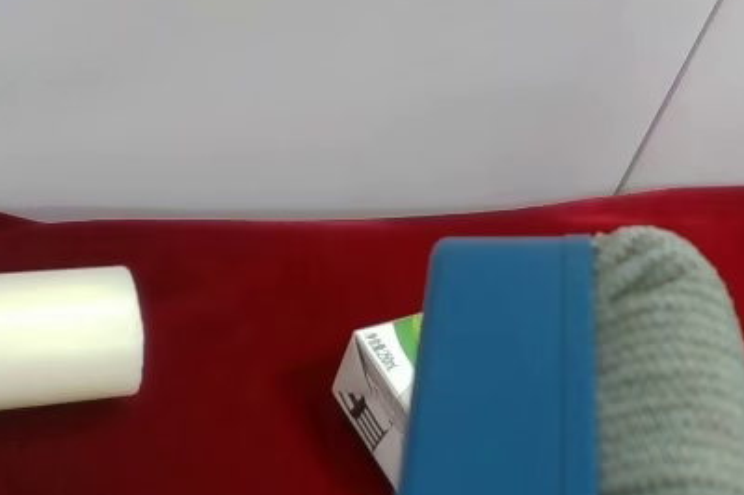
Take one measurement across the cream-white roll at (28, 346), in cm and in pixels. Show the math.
Real span: about 4.9 cm
Opposite edges: (24, 271), (33, 407)
Apparent span = sqrt((33 - 24)^2 + (407 - 271)^2) = 136 px
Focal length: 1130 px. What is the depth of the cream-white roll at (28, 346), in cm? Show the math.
Depth = focal length * real span / apparent span = 1130 * 4.9 / 136 = 40.7 cm
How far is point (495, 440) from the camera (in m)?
0.089
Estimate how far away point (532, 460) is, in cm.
8.7
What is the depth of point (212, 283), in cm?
49.7
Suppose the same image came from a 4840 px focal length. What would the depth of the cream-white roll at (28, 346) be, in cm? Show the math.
Depth = focal length * real span / apparent span = 4840 * 4.9 / 136 = 174.4 cm
